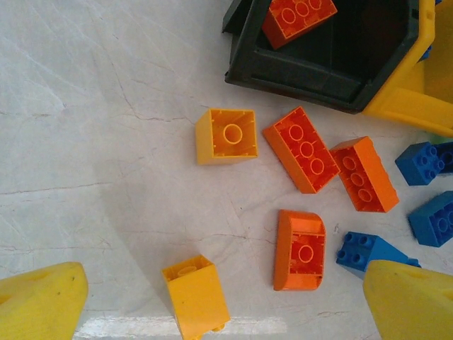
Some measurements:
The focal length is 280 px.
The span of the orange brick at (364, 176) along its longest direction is 6.5 cm.
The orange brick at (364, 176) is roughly 3.6 cm across.
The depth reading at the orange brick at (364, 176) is 23.1 cm.
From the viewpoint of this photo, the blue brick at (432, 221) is 26.5 cm away.
